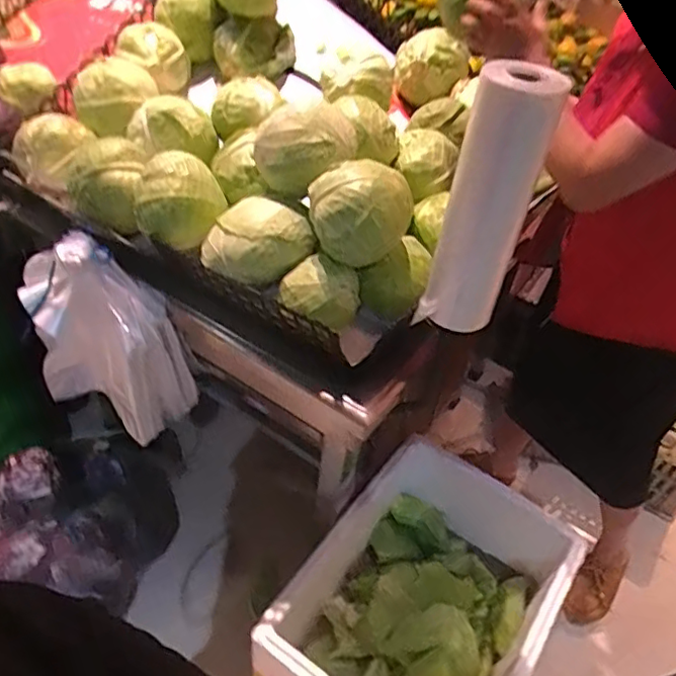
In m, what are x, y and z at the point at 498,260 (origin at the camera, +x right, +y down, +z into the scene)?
(0.213, -0.103, 0.798)

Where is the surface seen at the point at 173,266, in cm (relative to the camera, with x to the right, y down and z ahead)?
(-29.1, -12.6, 106.3)

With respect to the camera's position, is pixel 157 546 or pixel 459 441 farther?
pixel 459 441

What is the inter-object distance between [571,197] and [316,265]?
15.25 inches

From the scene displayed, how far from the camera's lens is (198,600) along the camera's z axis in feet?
4.87

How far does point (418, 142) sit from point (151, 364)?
25.24 inches

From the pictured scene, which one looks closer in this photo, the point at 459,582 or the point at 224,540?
the point at 459,582

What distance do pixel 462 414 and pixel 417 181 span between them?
3.272ft

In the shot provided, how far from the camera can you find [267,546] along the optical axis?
1502 millimetres

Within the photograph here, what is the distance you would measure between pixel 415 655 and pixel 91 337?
0.90 metres

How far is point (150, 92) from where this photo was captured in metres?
1.11

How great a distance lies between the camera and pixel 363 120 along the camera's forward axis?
3.328 ft

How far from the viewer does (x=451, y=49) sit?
3.935ft

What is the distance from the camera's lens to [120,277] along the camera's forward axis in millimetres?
1053

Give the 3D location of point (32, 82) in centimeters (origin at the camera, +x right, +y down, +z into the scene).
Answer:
(-59.1, -49.5, 116.5)

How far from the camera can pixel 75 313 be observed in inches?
43.26

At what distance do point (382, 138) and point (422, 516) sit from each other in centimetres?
90.5

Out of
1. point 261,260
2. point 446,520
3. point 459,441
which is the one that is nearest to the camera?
point 261,260

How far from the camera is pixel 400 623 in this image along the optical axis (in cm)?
126.5

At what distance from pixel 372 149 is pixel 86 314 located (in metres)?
0.59

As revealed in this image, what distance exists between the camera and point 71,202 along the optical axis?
1.08 metres

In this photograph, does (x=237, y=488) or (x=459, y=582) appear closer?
(x=459, y=582)

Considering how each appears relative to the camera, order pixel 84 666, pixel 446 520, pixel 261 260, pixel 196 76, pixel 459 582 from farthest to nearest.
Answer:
pixel 446 520 > pixel 459 582 > pixel 196 76 > pixel 261 260 > pixel 84 666
